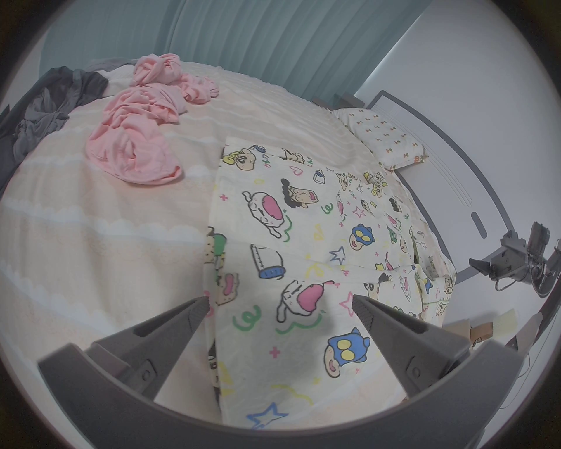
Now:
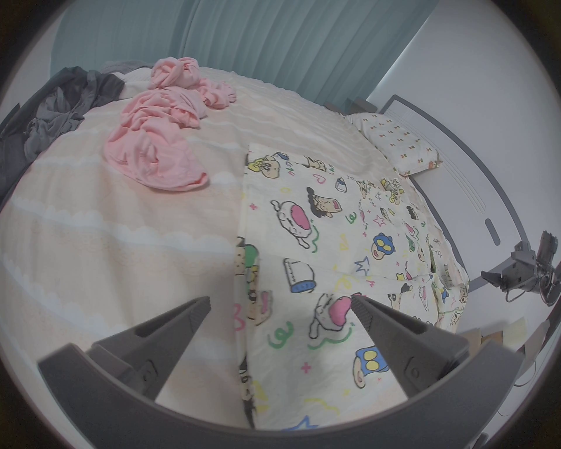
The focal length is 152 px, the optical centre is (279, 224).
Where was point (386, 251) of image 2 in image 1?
[365, 241]
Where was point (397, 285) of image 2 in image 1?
[375, 274]
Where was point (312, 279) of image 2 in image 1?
[281, 265]
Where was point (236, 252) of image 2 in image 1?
[206, 241]
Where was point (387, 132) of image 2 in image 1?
[373, 127]
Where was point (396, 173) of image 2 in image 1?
[382, 167]
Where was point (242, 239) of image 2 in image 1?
[212, 229]
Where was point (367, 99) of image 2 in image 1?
[355, 95]
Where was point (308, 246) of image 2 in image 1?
[279, 236]
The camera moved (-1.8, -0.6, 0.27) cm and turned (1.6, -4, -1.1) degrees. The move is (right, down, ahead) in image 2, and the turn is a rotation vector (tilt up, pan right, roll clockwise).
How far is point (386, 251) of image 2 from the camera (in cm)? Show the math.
Same point in image 1: (365, 241)
Lens distortion: too large to triangulate
Estimated depth ~ 20.3 cm
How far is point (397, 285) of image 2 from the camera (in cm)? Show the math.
Same point in image 1: (375, 274)
Lens distortion: too large to triangulate
Estimated depth ~ 14.9 cm
